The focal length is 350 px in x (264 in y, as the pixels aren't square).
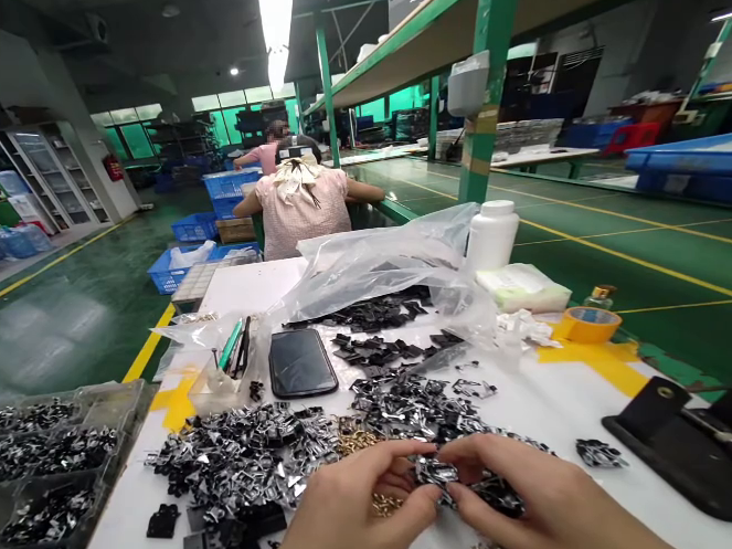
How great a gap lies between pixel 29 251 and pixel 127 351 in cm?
340.1

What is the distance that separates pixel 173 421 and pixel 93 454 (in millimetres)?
221

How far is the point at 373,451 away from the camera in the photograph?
228 mm

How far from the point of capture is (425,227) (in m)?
0.748

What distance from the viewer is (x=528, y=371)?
1.517 feet

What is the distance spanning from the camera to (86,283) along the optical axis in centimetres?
250.2

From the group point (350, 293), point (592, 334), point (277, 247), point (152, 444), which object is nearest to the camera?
point (152, 444)

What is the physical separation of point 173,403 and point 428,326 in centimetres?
40.2

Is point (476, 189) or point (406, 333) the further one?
point (476, 189)

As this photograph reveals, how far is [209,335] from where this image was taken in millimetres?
564

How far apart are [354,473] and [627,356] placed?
43.5cm

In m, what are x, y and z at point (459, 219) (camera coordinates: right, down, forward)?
(0.169, -0.136, 0.765)

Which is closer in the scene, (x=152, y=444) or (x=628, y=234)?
(x=152, y=444)

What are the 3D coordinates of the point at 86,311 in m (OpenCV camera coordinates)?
(-1.942, 0.330, 2.054)

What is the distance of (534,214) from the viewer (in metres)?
1.208

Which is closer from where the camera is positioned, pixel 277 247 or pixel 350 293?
pixel 350 293

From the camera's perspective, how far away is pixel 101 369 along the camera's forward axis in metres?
1.408

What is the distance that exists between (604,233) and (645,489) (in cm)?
81.6

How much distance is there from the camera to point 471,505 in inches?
8.40

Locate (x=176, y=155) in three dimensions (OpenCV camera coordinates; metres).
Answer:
(-3.884, -3.240, 6.856)

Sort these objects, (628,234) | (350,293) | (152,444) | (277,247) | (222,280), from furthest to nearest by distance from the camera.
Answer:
(277,247) → (628,234) → (222,280) → (350,293) → (152,444)

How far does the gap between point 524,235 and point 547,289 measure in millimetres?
443

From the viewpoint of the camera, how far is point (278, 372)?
1.710 feet
